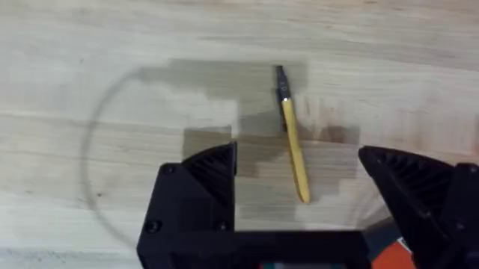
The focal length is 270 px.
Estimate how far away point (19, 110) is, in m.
0.266
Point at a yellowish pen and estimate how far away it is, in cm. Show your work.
Pixel: (294, 146)
Endpoints: (279, 66), (305, 202)
Size in pixels = sqrt((305 - 279)^2 + (202 - 66)^2) = 138 px
Physical size: about 14.6 cm
Depth = focal length * physical size / size in pixels = 270 * 14.6 / 138 = 28.6 cm
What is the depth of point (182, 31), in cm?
27.1
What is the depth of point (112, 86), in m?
0.271
